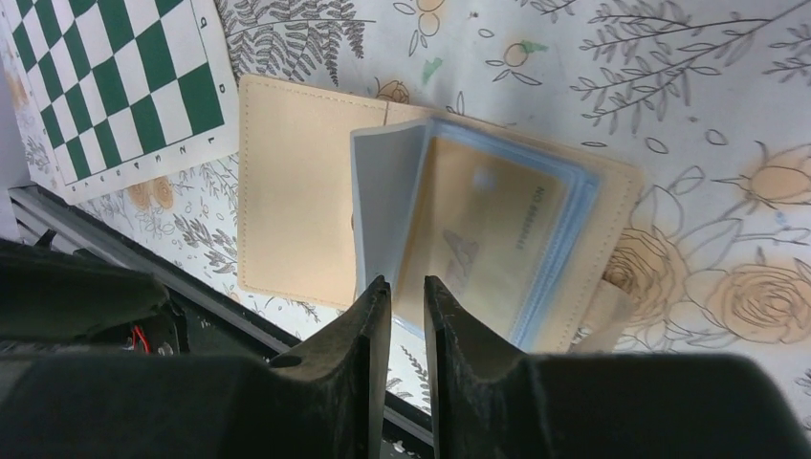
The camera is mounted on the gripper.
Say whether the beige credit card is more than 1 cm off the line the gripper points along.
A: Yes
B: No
A
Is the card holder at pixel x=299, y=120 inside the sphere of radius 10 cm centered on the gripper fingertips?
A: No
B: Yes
B
